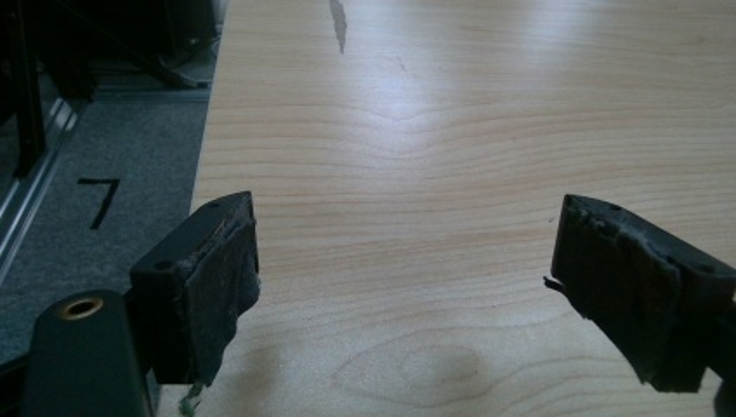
**From this vantage point, how far off is the point at (327, 397)?**
Roughly 4.1 inches from the viewpoint.

**At what distance from the camera does the point at (358, 301) appear?**
4.9 inches.

**Find the depth of the point at (518, 313).**
Roughly 5.0 inches.

